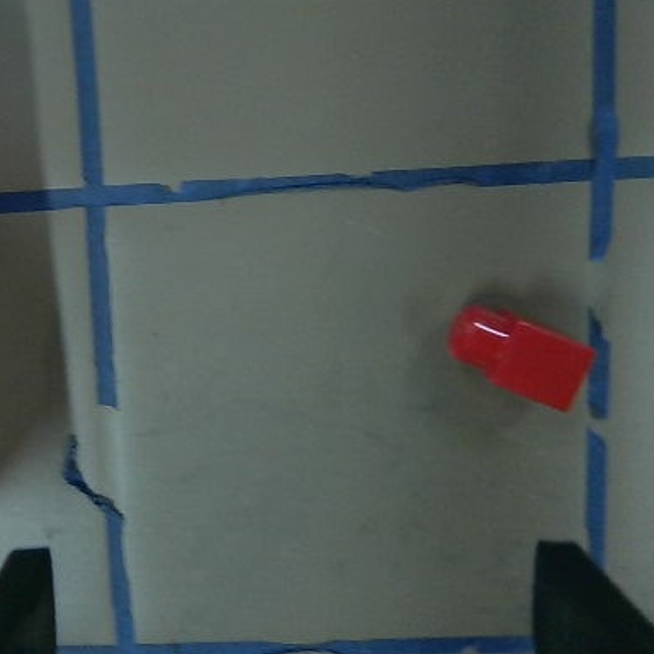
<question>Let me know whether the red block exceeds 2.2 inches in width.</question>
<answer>No</answer>
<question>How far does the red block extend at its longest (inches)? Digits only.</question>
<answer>2.3</answer>
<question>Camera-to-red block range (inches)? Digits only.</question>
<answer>13.5</answer>
